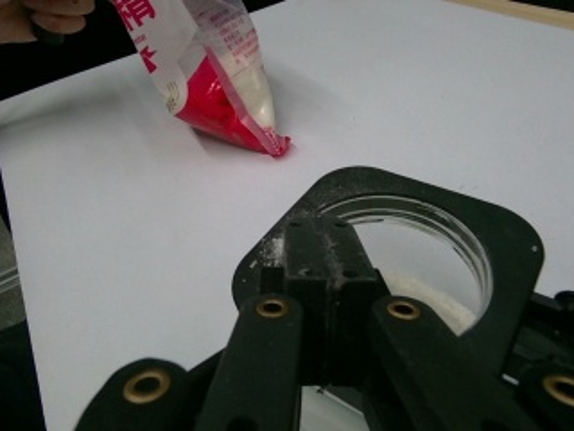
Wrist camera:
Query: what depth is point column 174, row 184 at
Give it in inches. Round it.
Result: 11 inches
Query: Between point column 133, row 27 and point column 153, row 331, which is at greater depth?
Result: point column 133, row 27
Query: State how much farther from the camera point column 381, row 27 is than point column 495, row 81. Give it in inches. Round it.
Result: 4 inches
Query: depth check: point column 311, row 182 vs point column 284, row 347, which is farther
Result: point column 311, row 182
